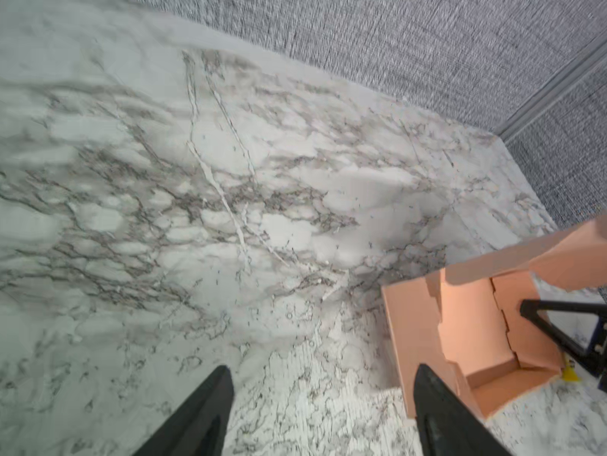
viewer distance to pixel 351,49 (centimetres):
50
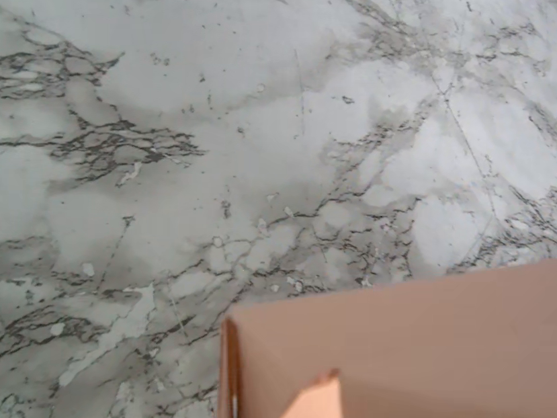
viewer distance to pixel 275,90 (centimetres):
25
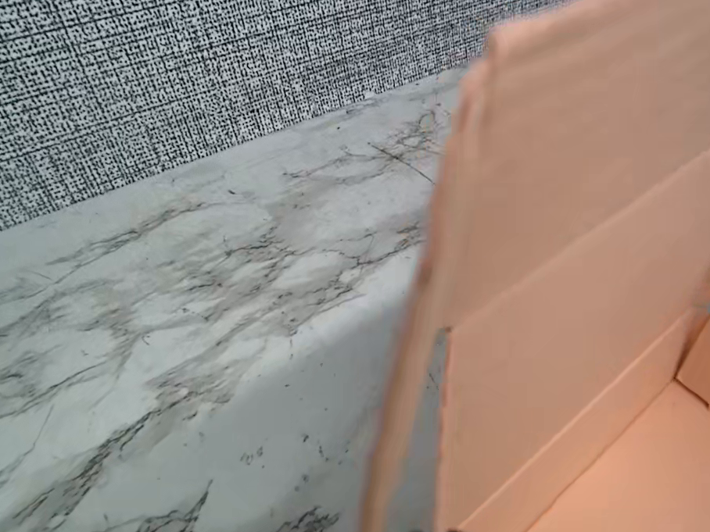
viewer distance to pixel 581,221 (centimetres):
7
